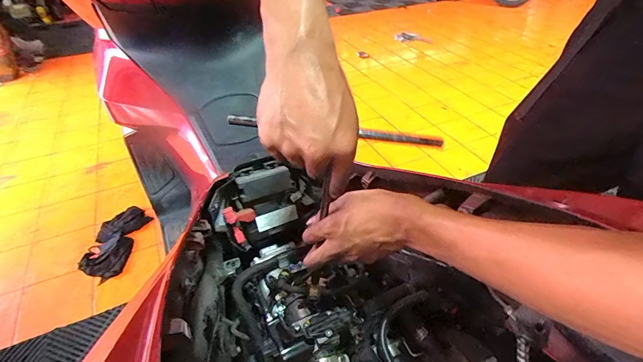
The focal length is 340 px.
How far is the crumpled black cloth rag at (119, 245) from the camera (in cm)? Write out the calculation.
Opposite edges: (144, 210), (99, 284)
True size: about 31.3 cm
Apparent size = sqrt((144 - 99)^2 + (284 - 210)^2) = 87 px
Distance from the camera = focal length * true size / apparent size = 340 * 31.3 / 87 = 122.3 cm
